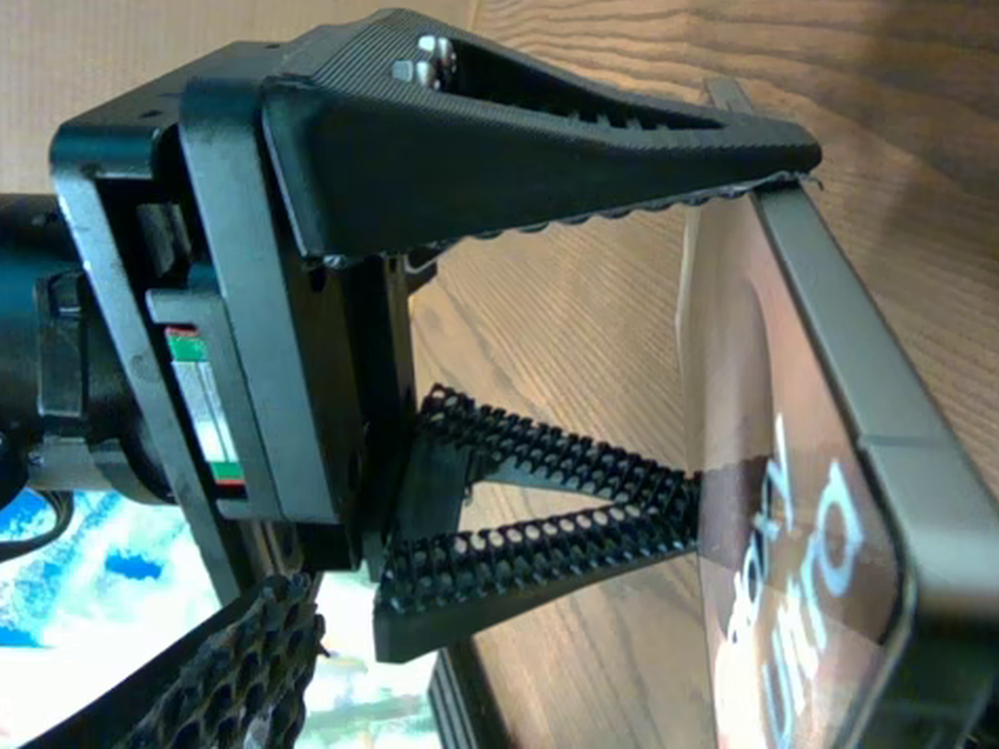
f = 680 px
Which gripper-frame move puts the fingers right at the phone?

2.5 cm right, 3.5 cm up, 3.1 cm back.

